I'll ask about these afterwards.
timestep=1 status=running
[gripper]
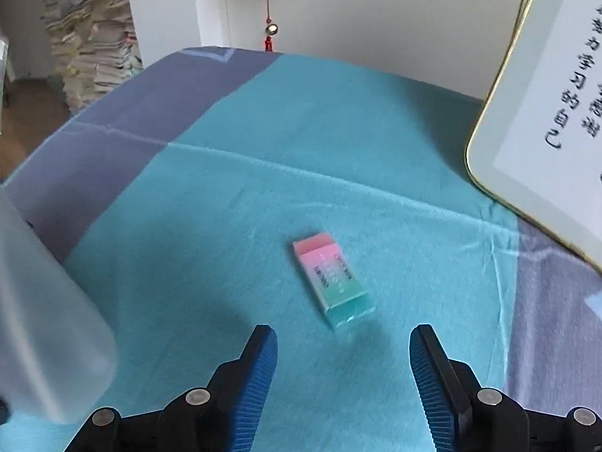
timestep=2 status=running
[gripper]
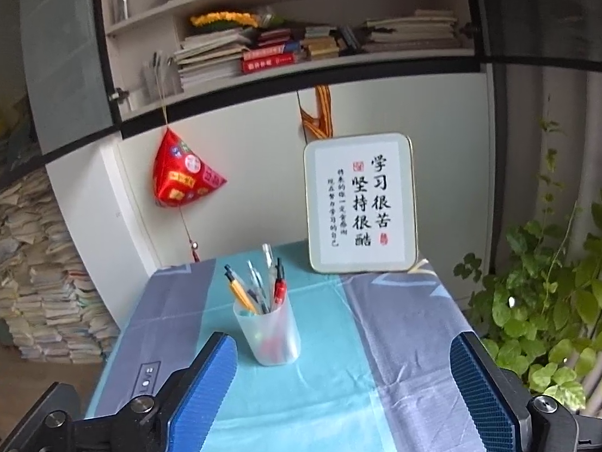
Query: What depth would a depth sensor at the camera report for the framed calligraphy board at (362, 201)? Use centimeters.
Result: 58 centimetres
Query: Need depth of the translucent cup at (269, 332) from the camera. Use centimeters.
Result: 39 centimetres
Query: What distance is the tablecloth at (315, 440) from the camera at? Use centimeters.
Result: 32 centimetres
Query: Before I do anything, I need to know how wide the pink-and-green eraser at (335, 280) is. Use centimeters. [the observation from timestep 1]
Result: 2 centimetres
